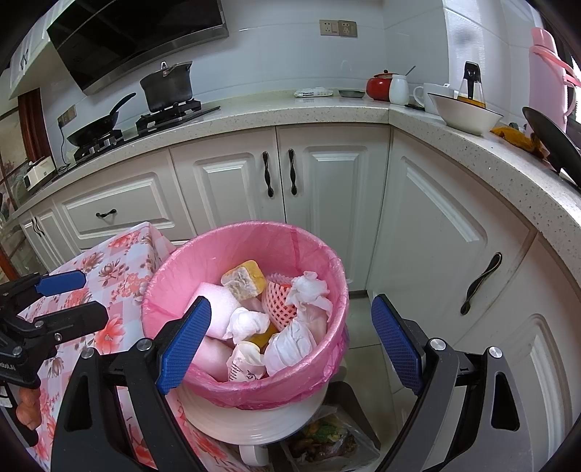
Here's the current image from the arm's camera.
Prompt: Depth-wise, how much farther is point (x=154, y=211) than the L-shaped counter @ (x=326, y=105), in inches?
Response: 7 inches

Prompt: What's the z-distance of point (x=259, y=126) from the camera, in inches?
Response: 18 inches

Prompt: Depth estimate for the sponge @ (x=243, y=280), please. Measure in inches.
Response: 13 inches

Prompt: Quick one: how much further out is point (x=152, y=221) than the bin @ (x=254, y=240), in inches?
Response: 13 inches

Prompt: Estimate, in the real 3D scene, the distance from the L-shaped counter @ (x=326, y=105) to the bin @ (x=254, y=240). Measure in inches.
Response: 14 inches

Prompt: What's the distance from my viewpoint to point (x=341, y=74), in inches?
Response: 33 inches

Prompt: Distance of the sponge @ (x=243, y=280) relative to point (x=152, y=221), in inches?
Response: 21 inches

